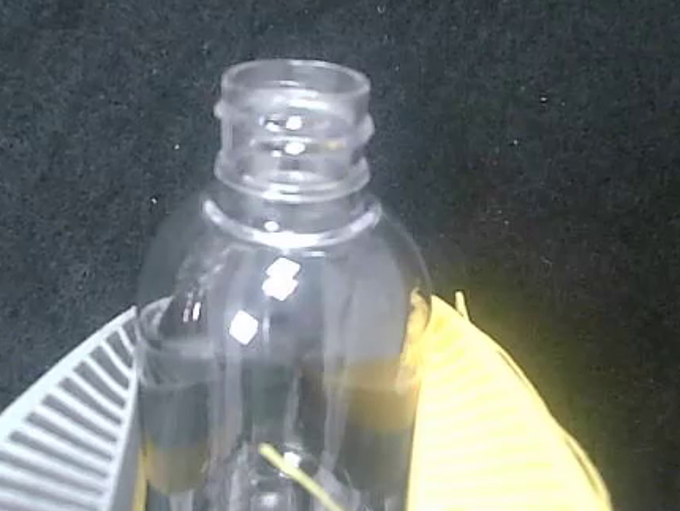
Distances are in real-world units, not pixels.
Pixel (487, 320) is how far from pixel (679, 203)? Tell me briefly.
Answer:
Somewhere around 5.3 cm.
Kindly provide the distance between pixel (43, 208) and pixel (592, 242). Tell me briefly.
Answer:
That's roughly 12.6 cm.
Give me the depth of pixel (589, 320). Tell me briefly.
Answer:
Estimated at 17.3 cm.
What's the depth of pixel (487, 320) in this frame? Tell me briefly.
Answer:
Its depth is about 17.0 cm.
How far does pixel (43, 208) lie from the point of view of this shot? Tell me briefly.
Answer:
It's roughly 15.7 cm from the lens.
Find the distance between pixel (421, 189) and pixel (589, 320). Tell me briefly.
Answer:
I'd say 4.9 cm.
